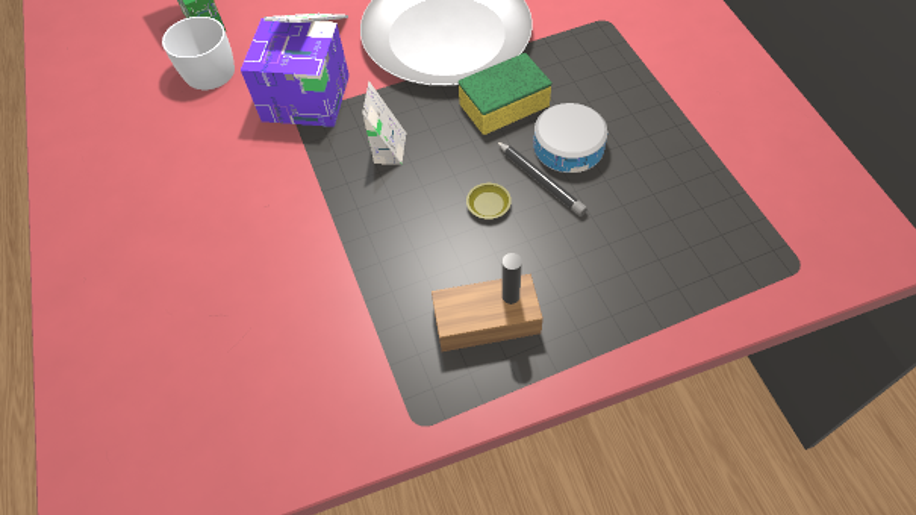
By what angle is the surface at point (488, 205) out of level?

roughly 0 deg

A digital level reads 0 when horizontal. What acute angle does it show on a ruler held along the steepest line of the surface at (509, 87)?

roughly 0 deg

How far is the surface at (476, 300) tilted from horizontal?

roughly 0 deg

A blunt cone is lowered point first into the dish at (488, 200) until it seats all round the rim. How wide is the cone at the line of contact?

roughly 5 centimetres

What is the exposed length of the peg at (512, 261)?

roughly 7 centimetres

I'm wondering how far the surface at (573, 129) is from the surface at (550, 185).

roughly 7 centimetres

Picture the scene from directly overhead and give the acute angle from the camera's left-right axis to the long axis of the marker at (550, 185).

roughly 49 deg

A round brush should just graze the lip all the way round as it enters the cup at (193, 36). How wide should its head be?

roughly 7 centimetres

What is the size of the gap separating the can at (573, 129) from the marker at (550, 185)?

roughly 1 centimetre

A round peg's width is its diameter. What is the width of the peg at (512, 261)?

roughly 2 centimetres

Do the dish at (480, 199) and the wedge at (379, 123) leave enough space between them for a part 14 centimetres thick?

no

